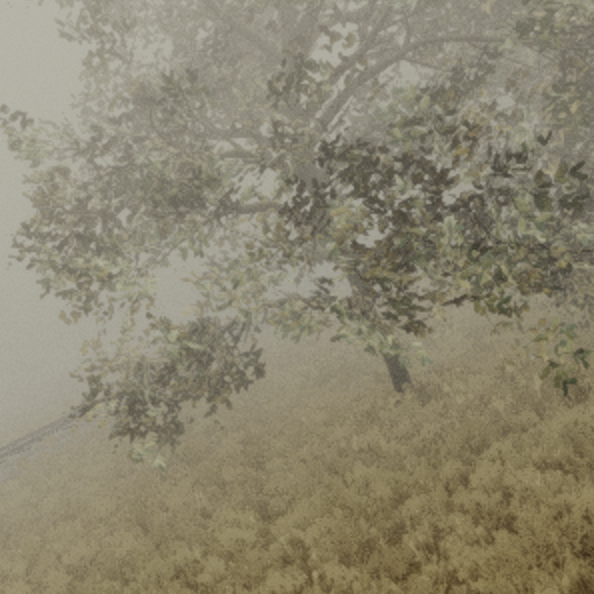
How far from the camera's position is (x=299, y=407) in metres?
16.0

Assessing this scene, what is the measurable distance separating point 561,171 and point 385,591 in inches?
204

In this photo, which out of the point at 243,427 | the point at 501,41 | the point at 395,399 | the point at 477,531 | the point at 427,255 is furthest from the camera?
the point at 243,427

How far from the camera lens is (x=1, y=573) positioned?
10.8 meters

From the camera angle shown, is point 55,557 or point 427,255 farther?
point 55,557

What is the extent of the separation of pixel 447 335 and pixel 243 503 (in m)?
10.2

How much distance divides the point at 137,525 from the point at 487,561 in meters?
6.68

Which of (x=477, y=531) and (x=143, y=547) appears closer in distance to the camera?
(x=477, y=531)

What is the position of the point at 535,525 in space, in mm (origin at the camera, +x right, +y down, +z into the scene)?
(2265, 2272, 7053)

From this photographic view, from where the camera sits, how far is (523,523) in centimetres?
738

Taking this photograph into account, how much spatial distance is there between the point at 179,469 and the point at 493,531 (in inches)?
311

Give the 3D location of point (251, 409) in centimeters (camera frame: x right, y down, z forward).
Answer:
(-142, 312, 1796)

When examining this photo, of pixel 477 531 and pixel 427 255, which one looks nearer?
pixel 477 531

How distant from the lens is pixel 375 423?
39.5ft

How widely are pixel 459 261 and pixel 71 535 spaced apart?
28.5ft

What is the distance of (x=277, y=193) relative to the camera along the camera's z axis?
10.7 m

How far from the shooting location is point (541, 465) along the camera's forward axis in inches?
374

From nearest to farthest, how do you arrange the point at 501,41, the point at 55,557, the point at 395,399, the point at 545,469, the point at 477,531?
the point at 477,531 → the point at 545,469 → the point at 55,557 → the point at 501,41 → the point at 395,399

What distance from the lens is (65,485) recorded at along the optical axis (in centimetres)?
1518

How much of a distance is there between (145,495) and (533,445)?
7558 millimetres

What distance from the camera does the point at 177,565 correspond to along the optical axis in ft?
30.9

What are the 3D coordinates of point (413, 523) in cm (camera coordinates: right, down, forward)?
(143, 301, 910)

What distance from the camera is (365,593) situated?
24.1 ft
